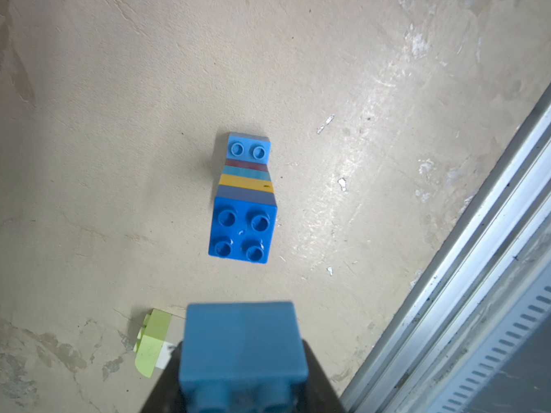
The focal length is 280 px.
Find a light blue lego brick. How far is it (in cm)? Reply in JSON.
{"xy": [243, 370], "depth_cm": 6.8}
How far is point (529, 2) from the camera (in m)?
0.190
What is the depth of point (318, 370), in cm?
7.8
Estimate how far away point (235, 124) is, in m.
0.211
